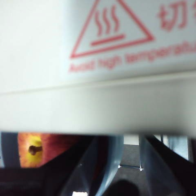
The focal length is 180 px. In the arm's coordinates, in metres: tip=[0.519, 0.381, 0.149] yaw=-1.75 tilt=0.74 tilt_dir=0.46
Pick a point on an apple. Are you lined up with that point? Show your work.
Apple: pixel (36, 149)
Spot straight below the gripper: (120, 132)
Gap right in the picture ~ -0.070 m
Gap up in the picture ~ -0.014 m
Picture right, in the arm's axes = (cos(yaw), sin(yaw)) = (cos(-1.75), sin(-1.75)) = (-0.178, -0.984)
Picture up, in the arm's axes = (-sin(yaw), cos(yaw)) = (0.984, -0.178)
Move = gap right * picture right + gap up * picture up = -0.070 * (-0.178, -0.984) + (-0.014) * (0.984, -0.178) = (-0.001, 0.071) m
Target = tip + move = (0.519, 0.381) + (-0.001, 0.071) = (0.518, 0.452) m
Length of the move = sqrt((-0.001)**2 + 0.071**2) = 0.071 m
Lined up (within 0.02 m)? 0.071 >= 0.02, so no
